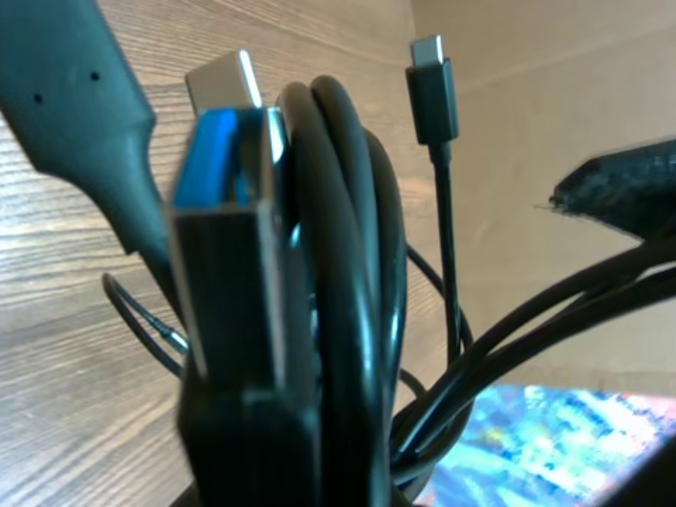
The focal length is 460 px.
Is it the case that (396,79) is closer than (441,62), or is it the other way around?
(441,62)

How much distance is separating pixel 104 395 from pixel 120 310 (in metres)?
0.07

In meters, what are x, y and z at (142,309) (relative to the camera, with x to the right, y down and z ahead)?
(-0.168, 0.048, 0.381)

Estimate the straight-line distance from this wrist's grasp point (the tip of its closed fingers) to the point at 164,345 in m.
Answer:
0.34

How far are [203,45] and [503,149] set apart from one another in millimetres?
619

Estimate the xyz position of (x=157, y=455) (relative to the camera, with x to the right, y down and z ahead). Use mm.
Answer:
(-155, 173, 379)

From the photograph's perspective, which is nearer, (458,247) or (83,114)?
(83,114)

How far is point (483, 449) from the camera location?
1026mm

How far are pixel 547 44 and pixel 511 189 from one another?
0.841ft

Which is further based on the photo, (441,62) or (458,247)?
(458,247)

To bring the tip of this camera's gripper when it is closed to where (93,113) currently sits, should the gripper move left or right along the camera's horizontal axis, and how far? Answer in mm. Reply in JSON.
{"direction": "left", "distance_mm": 34}

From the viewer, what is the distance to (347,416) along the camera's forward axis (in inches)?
2.51

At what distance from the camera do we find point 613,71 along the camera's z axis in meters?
0.78

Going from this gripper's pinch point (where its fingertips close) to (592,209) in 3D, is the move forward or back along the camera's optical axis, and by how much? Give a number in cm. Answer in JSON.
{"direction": "forward", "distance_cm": 3.2}

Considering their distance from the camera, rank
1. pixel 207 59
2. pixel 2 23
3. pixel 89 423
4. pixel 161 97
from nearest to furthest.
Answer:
pixel 2 23, pixel 89 423, pixel 161 97, pixel 207 59

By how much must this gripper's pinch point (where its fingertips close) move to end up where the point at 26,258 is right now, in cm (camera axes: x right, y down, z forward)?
(-21.5, -3.0, 21.4)

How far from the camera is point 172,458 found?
0.39 meters

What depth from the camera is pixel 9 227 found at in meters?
0.30

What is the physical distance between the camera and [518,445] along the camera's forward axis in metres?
0.98

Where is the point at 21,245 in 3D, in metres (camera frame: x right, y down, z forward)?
(-0.225, -0.005, 0.307)

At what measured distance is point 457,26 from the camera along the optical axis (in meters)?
0.90

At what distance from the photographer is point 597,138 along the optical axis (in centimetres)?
80.4

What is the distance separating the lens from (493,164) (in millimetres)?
902

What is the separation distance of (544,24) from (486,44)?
99 millimetres

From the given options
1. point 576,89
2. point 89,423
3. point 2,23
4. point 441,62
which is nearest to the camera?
point 2,23

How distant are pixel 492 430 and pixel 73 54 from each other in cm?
109.0

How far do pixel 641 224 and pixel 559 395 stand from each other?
904 millimetres
